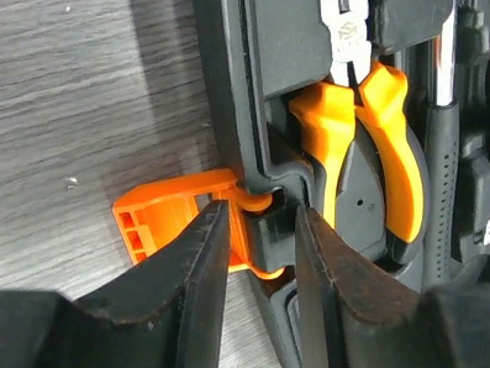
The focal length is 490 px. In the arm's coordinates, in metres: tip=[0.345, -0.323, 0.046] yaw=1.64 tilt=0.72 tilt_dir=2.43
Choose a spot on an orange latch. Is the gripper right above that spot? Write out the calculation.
Orange latch: pixel (156, 210)
Where the gripper would land: (259, 211)
Error right in the image: about -0.027 m
Error up in the image: about 0.001 m
Image right, in the arm's axes = (cos(yaw), sin(yaw)) = (cos(1.64), sin(1.64)) = (-0.069, 0.998)
Image up, in the arm's axes = (-sin(yaw), cos(yaw)) = (-0.998, -0.069)
Move = error right * image right + error up * image up = -0.027 * (-0.069, 0.998) + 0.001 * (-0.998, -0.069) = (0.001, -0.027) m
New position = tip + move = (0.345, -0.323) + (0.001, -0.027) = (0.346, -0.350) m
Length of the move = sqrt(0.001^2 + (-0.027)^2) = 0.027 m
Lined up (within 0.02 m)? 0.027 >= 0.02, so no
